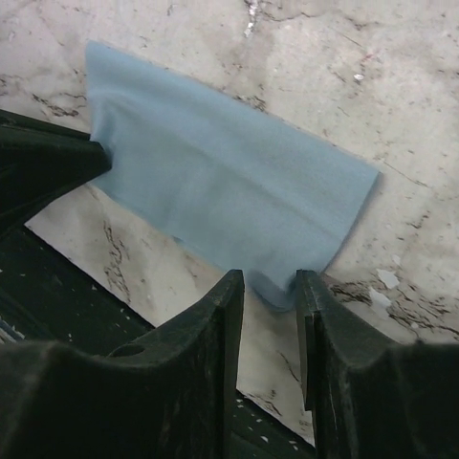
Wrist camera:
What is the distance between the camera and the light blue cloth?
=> approximately 15.4 cm
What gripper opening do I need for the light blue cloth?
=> approximately 6.6 cm
